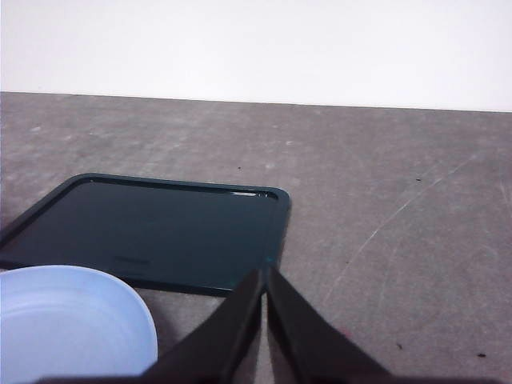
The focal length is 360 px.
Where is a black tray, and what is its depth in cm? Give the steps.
Location: (184, 236)
Edge pixels: (12, 222), (281, 244)
Size in pixels = √((281 - 12)² + (244 - 222)²) = 270 px
True size ≈ 26.6 cm
Distance from the camera = focal length · true size / size in pixels = 360 · 26.6 / 270 = 35.5 cm
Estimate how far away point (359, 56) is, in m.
0.667
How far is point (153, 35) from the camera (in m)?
0.706
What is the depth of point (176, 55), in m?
0.718
